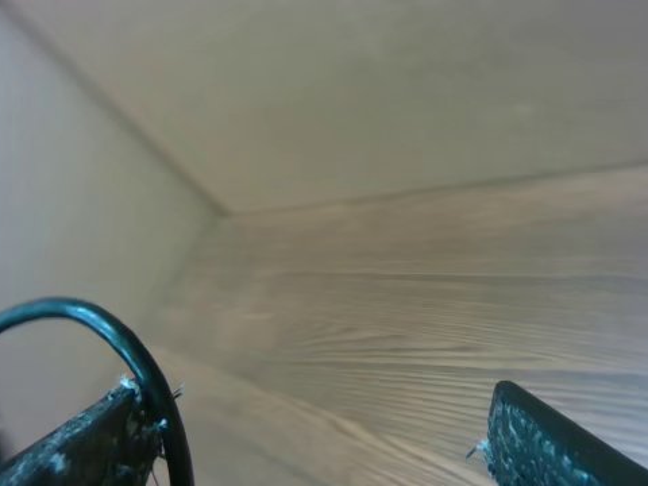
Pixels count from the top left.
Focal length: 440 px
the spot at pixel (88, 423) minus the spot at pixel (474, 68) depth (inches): -16.9
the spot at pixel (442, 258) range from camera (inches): 23.5
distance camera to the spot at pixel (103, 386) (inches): 39.6
